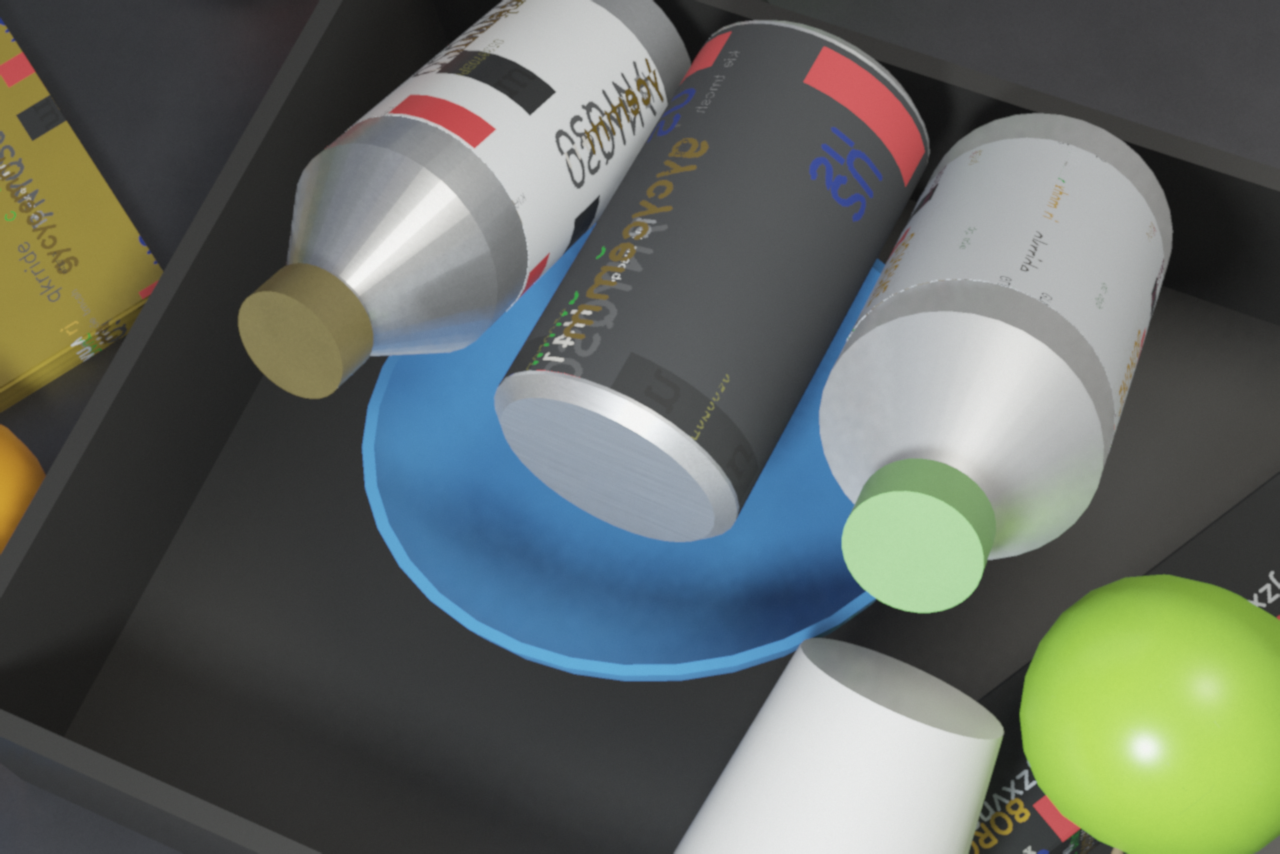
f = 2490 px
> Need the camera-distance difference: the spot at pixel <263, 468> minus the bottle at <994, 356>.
The spot at pixel <263, 468> is farther by 7.1 in.
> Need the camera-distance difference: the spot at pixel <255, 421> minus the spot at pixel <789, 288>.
The spot at pixel <255, 421> is farther by 4.8 in.
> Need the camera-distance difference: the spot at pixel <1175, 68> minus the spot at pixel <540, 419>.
The spot at pixel <1175, 68> is farther by 5.4 in.
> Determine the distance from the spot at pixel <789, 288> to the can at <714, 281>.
That's roughly 0.8 in.
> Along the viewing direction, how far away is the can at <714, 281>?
The depth is 23.2 in.
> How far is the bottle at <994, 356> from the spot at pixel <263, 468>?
About 10.2 in, straight-line.
